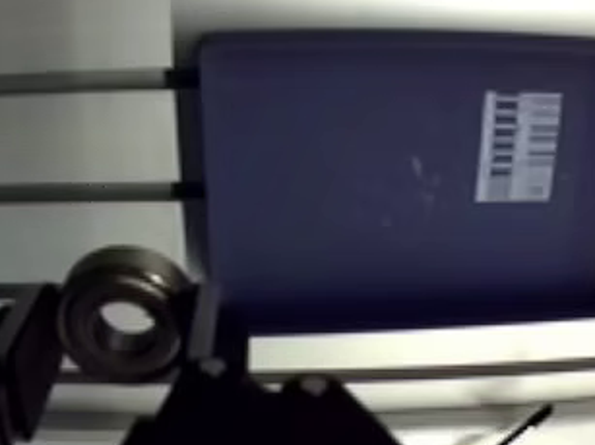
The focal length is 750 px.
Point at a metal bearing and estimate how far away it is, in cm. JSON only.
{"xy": [121, 275], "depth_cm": 16.8}
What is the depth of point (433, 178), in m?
0.313
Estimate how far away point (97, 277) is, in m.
0.168
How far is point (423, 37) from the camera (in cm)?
28.0
